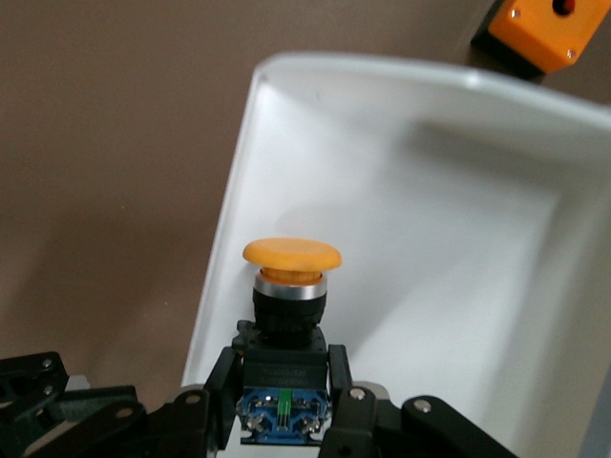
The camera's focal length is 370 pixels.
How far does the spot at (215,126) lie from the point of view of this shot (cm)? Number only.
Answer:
37.0
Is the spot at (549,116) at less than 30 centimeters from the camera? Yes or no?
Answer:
Yes.
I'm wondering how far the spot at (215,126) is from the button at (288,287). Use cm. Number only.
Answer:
27.5
